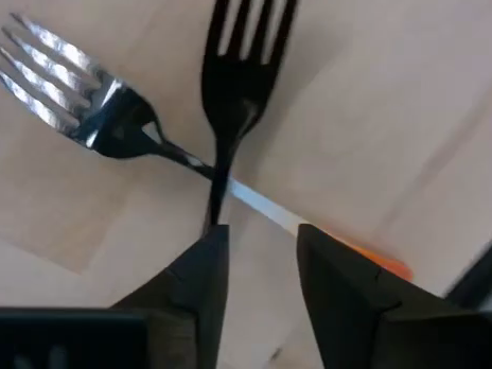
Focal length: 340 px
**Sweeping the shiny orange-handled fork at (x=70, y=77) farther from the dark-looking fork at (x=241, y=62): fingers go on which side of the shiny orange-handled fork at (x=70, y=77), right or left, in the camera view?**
Right

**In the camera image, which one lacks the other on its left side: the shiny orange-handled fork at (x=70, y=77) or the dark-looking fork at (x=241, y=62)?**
The shiny orange-handled fork

